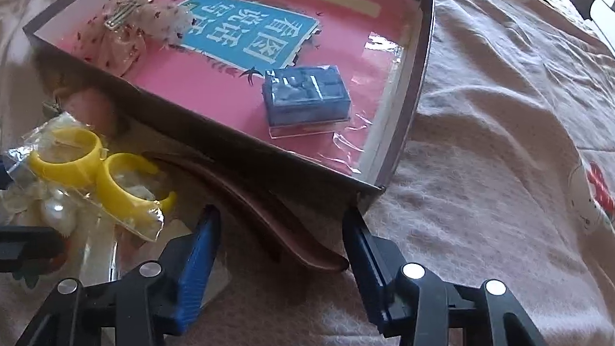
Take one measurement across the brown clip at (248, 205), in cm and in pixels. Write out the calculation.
Actual size ~ 1.9 cm
Endpoints: (237, 220), (263, 188)
Size in pixels = sqrt((263 - 237)**2 + (220 - 188)**2) = 41 px
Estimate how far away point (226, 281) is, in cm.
11.2
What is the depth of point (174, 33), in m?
0.19
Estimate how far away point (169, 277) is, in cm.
7.3
